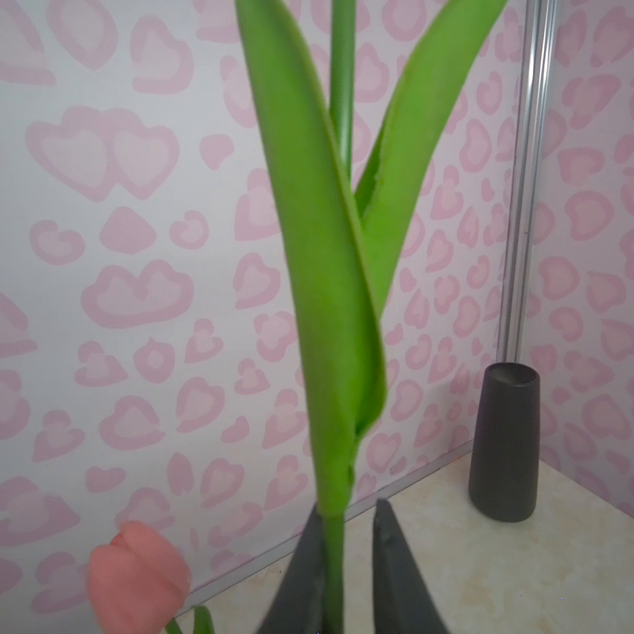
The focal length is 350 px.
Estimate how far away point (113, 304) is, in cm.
36.5
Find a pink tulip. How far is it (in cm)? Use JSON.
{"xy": [138, 573], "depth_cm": 15.9}
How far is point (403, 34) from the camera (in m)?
0.463
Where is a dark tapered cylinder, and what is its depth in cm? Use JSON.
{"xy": [505, 447], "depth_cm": 50.0}
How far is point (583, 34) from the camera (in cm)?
52.1
